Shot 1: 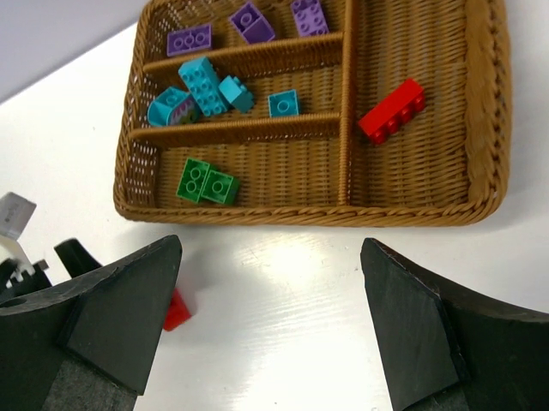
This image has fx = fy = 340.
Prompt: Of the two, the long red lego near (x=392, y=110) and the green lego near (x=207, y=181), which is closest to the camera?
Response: long red lego

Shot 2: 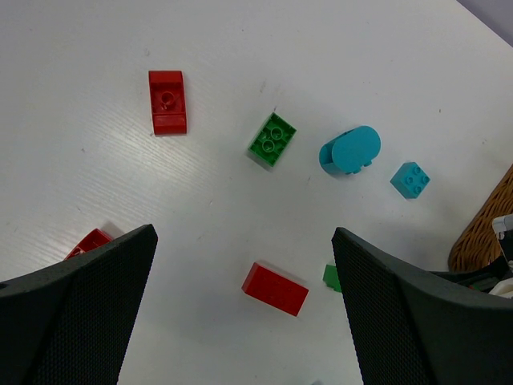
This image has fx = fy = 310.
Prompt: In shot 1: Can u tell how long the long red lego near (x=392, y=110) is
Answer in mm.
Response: 66

